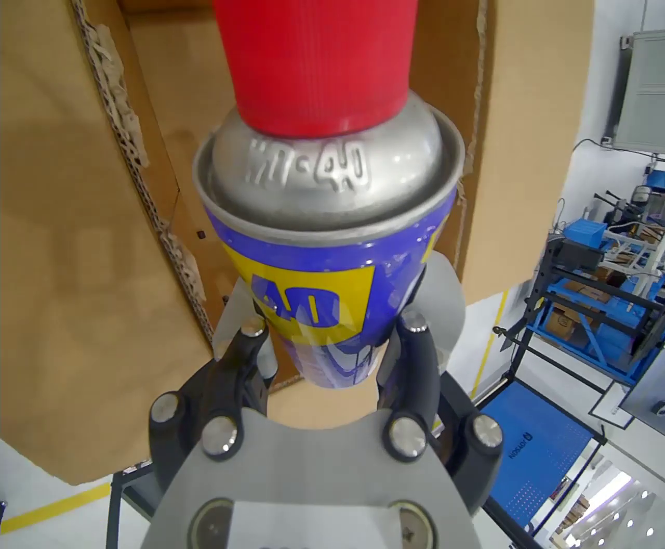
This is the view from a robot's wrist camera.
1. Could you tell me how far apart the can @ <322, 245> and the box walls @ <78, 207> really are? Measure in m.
About 0.116m.
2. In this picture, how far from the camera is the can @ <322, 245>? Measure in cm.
About 5.1cm.
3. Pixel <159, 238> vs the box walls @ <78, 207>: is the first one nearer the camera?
Nope.
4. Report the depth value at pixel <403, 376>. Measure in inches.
About 2.9in.
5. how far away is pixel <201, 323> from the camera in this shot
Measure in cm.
About 15.0cm.
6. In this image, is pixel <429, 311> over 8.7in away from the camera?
Nope.
